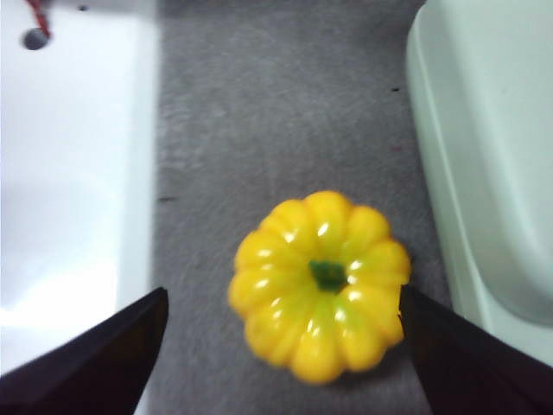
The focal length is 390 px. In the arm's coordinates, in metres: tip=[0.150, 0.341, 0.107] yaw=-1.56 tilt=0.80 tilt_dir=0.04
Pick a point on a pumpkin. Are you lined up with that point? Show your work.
Pumpkin: pixel (320, 280)
Going straight down, the gripper lands at: (287, 315)
Offset right in the picture ≈ 0.013 m
Offset up in the picture ≈ 0.013 m
Picture right, in the arm's axes = (cos(yaw), sin(yaw)) = (cos(-1.56), sin(-1.56)) = (0.011, -1.000)
Picture up, in the arm's axes = (-sin(yaw), cos(yaw)) = (1.000, 0.011)
Move = offset right × picture right + offset up × picture up = 0.013 × (0.011, -1.000) + 0.013 × (1.000, 0.011) = (0.013, -0.013) m
Target = tip + move = (0.150, 0.341) + (0.013, -0.013) = (0.163, 0.328) m
Distance to move = √(0.013² + (-0.013)²) = 0.018 m
Lined up (within 0.02 m)? 0.018 < 0.02, so yes
